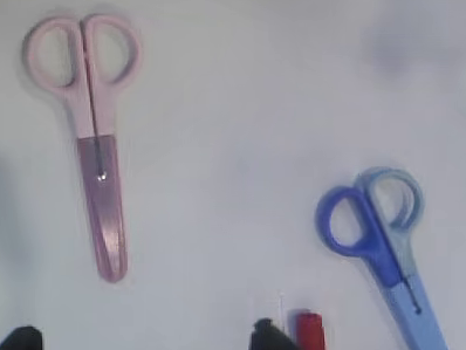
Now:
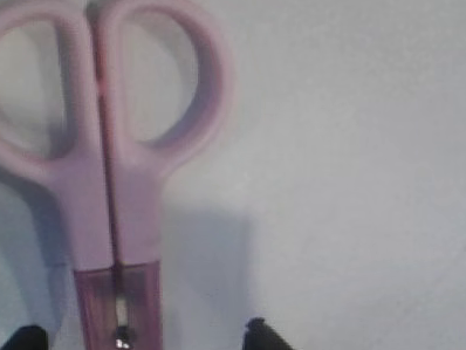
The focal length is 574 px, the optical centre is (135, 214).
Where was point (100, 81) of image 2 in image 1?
[85, 52]
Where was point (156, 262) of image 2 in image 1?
[114, 134]
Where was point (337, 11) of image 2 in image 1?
[188, 22]
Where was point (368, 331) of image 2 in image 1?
[224, 177]
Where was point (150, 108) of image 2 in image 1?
[108, 65]
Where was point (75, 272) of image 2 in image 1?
[76, 139]
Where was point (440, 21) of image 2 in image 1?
[235, 25]
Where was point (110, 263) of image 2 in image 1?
[93, 135]
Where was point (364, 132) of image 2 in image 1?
[208, 75]
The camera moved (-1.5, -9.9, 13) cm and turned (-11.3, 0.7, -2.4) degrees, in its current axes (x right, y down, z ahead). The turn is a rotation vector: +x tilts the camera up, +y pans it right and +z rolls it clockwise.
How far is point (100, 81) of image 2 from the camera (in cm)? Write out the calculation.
Match in image 1: (85, 52)
Lens distortion: small
Without the rotation = (85, 52) rotated by (11.3, -0.7, 2.4) degrees = (83, -82)
Parallax in y = -82 - 81 = -163 px
Pixels from centre = -82 - 214 = -296 px
Depth = (focal length · move down - pixels from centre · move ahead) / parallax = (574 · (-9.9) - (-296) · 13) / (-163) = (-5682.6 - (-3848)) / (-163) = -1834.6 / (-163) = 11.3 cm
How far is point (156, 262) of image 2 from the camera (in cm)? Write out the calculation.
Match in image 1: (114, 134)
Lens distortion: small
Without the rotation = (114, 134) rotated by (11.3, -0.7, 2.4) degrees = (112, 13)
Parallax in y = 13 - 262 = -249 px
Pixels from centre = 13 - 214 = -201 px
Depth = (focal length · move down - pixels from centre · move ahead) / parallax = (574 · (-9.9) - (-201) · 13) / (-249) = (-5682.6 - (-2613)) / (-249) = -3069.6 / (-249) = 12.3 cm
